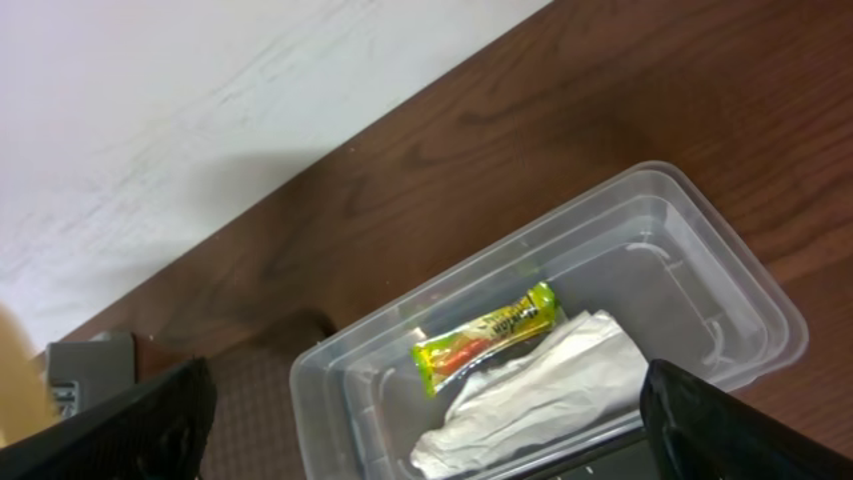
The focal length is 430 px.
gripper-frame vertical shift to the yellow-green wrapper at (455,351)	down by 166 millimeters
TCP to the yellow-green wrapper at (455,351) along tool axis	219 millimeters
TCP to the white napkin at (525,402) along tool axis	177 millimeters
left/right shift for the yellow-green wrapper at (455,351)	right by 26 millimeters
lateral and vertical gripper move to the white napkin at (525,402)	right by 77 millimeters / down by 179 millimeters
